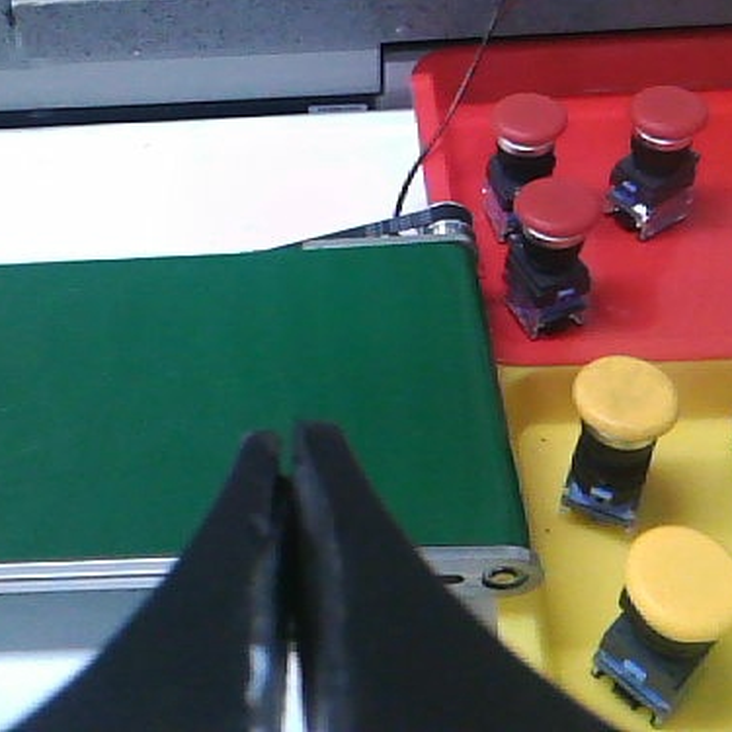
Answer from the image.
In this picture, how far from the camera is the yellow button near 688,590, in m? 0.308 meters.
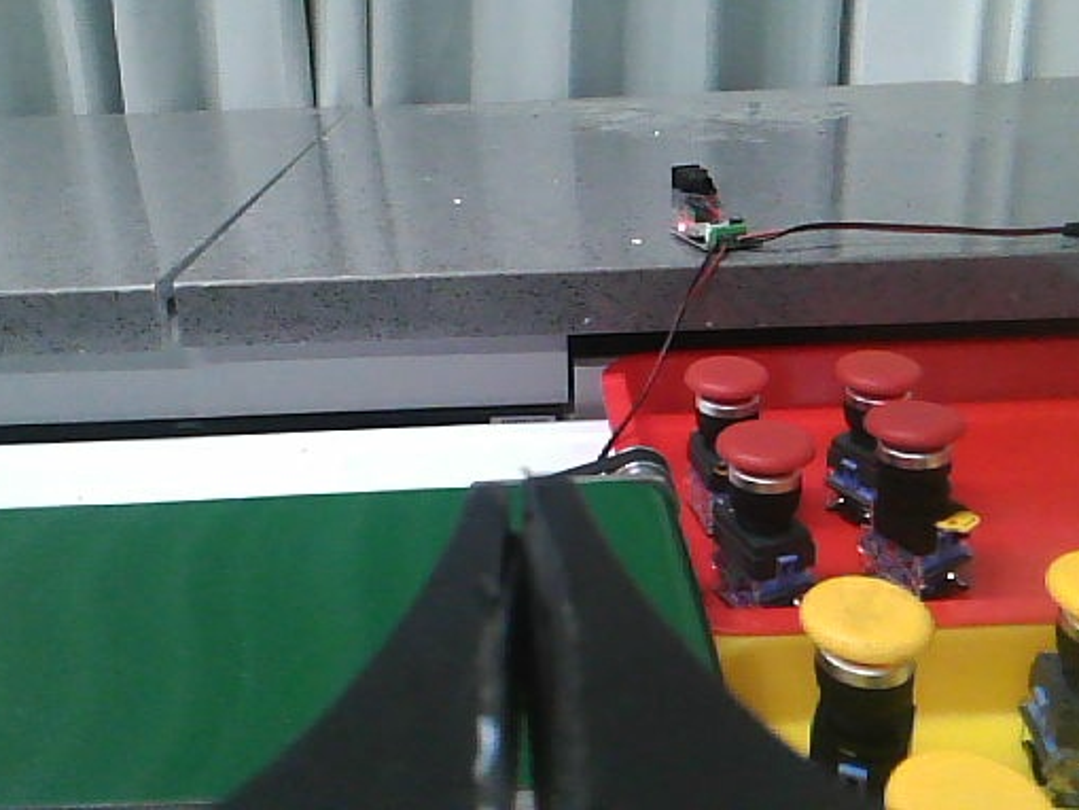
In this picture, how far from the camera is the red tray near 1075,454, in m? 0.544 meters.
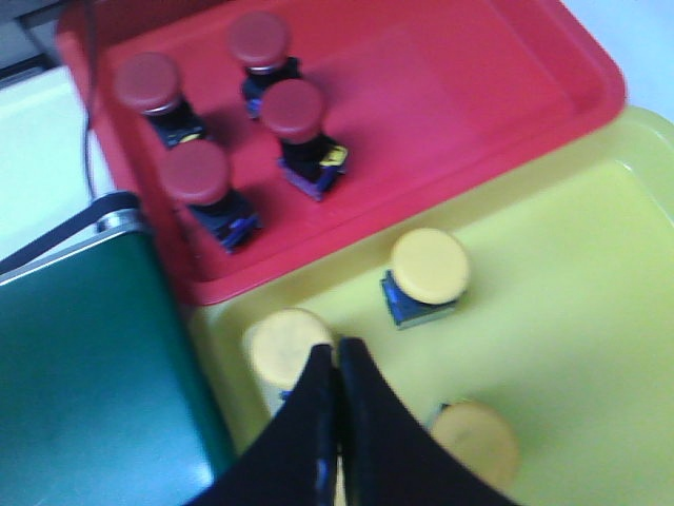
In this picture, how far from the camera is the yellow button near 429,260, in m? 0.251 meters.
